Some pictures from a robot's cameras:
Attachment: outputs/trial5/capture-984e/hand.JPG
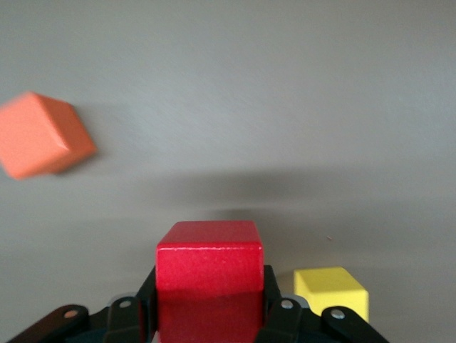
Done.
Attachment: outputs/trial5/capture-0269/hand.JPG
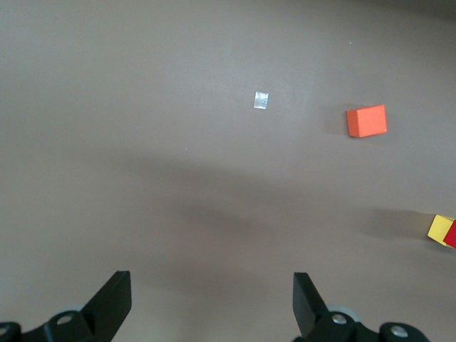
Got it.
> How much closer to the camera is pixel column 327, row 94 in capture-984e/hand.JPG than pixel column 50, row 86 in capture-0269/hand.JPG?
26.6 cm
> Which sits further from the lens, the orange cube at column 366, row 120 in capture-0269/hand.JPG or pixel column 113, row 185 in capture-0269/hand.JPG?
pixel column 113, row 185 in capture-0269/hand.JPG
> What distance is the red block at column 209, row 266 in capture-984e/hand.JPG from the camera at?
~13.1 cm
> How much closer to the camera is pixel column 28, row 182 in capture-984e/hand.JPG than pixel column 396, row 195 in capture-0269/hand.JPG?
30.3 cm
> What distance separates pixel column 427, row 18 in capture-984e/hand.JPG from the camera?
~25.4 cm
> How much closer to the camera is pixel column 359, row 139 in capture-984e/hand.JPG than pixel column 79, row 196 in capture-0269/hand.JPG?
30.2 cm
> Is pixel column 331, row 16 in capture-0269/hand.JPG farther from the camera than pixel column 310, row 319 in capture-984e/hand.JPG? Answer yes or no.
yes
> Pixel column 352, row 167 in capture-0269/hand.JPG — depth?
~55.0 cm
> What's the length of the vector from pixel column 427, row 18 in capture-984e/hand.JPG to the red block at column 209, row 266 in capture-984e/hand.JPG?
~29.5 cm
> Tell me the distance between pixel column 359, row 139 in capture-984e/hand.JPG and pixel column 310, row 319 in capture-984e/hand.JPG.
~20.2 cm
